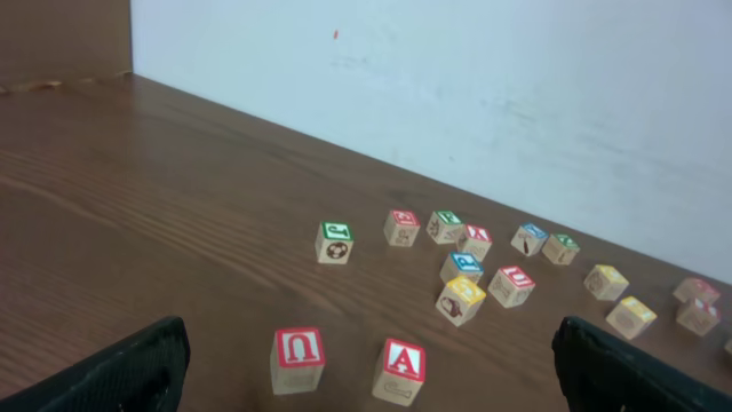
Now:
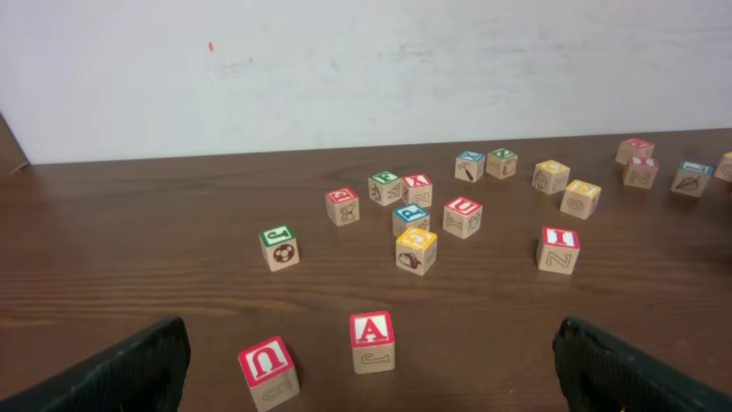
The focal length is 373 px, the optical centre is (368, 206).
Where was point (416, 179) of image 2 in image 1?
[478, 231]
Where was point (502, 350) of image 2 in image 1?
out of view
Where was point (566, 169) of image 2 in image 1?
[625, 282]
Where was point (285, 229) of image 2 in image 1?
[345, 228]
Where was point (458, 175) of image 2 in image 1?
[514, 243]
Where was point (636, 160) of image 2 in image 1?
[698, 303]
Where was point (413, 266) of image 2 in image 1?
[452, 314]
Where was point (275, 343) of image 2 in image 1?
[312, 334]
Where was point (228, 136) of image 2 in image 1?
[313, 119]
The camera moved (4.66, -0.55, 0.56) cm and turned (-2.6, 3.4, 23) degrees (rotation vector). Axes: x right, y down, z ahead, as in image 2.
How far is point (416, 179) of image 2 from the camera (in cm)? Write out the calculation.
Same point in image 1: (478, 231)
Lens distortion: small
Corrected for the turn = (478, 231) rotated by (2.6, -3.4, -23) degrees = (453, 174)
Disparity in x = 453 - 416 = 37 px
Pixels from centre = 453 - 368 = 85 px
Depth = (focal length · move right - pixels from centre · move ahead) / disparity = (373 · 4.66 - 85 · 0.56) / 37 = (1738.18 - 47.6) / 37 = 1690.58 / 37 = 45.7 cm
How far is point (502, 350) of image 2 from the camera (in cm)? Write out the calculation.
Same point in image 1: out of view, so can't triangulate
Estimated depth ≈ 28.0 cm
